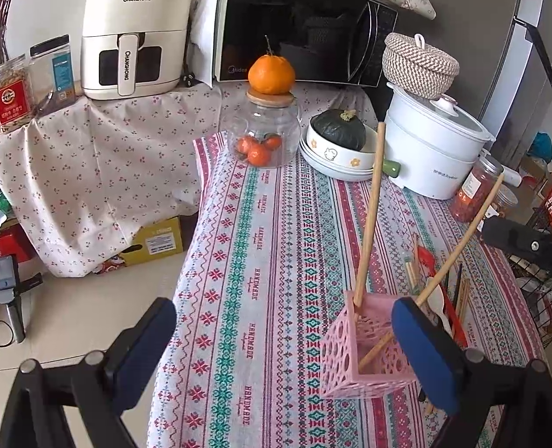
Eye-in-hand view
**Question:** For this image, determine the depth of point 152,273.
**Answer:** 63.8 centimeters

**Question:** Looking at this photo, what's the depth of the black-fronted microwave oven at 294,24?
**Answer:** 43.5 centimeters

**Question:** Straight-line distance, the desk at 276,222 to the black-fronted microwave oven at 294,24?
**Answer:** 40.7 centimeters

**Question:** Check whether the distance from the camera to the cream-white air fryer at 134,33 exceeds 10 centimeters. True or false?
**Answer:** True

